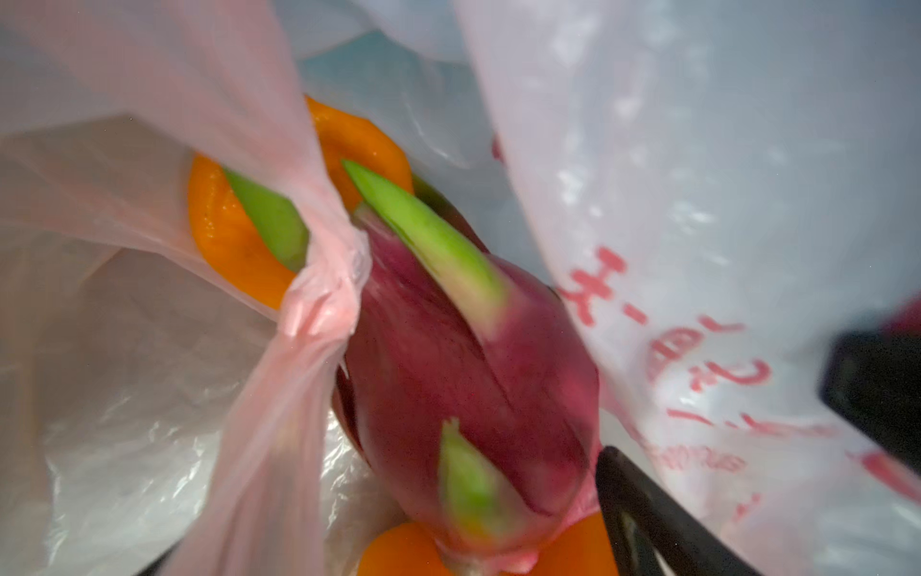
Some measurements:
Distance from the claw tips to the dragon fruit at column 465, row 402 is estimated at 3.0 centimeters.
